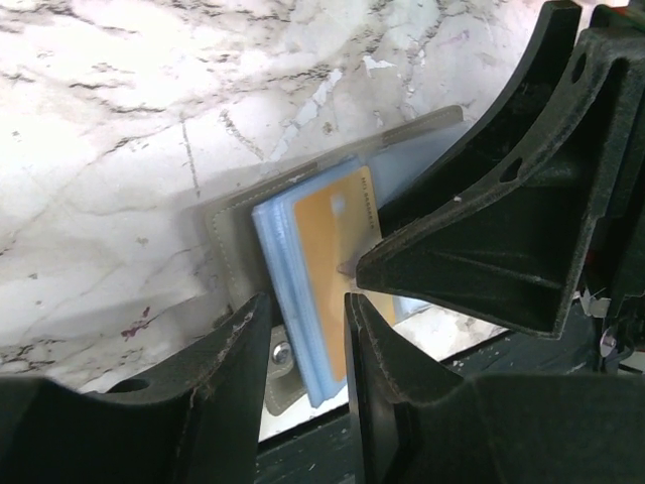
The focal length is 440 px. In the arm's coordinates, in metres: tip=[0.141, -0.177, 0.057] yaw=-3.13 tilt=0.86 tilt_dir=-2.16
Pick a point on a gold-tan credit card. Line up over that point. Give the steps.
Gold-tan credit card: pixel (335, 267)
Going straight down, the gripper lands at: (278, 286)
Error right in the image ≈ 0.028 m
Error up in the image ≈ 0.003 m
Image right, in the arm's axes = (cos(yaw), sin(yaw)) = (cos(-3.13), sin(-3.13)) = (-1.000, -0.012)
Image up, in the arm's axes = (-sin(yaw), cos(yaw)) = (0.012, -1.000)
Move = error right × image right + error up × image up = 0.028 × (-1.000, -0.012) + 0.003 × (0.012, -1.000) = (-0.028, -0.003) m
Goal = tip + move = (0.141, -0.177) + (-0.028, -0.003) = (0.113, -0.180) m
Length of the move = √((-0.028)² + (-0.003)²) = 0.028 m
Lined up already (within 0.02 m)? 0.028 ≥ 0.02, so no
